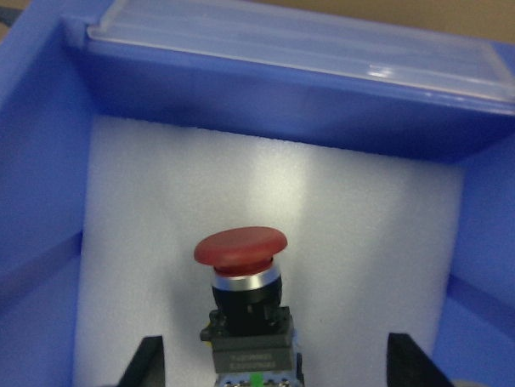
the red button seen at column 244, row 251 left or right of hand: left
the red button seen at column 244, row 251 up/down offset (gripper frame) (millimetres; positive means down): -40
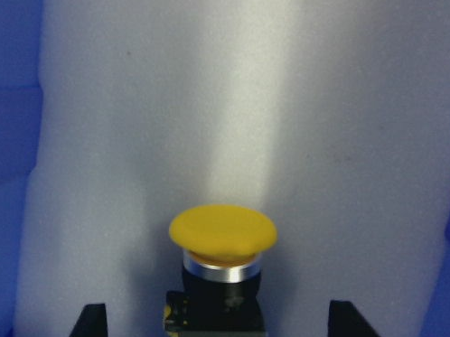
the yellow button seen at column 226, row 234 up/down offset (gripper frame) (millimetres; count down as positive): -35
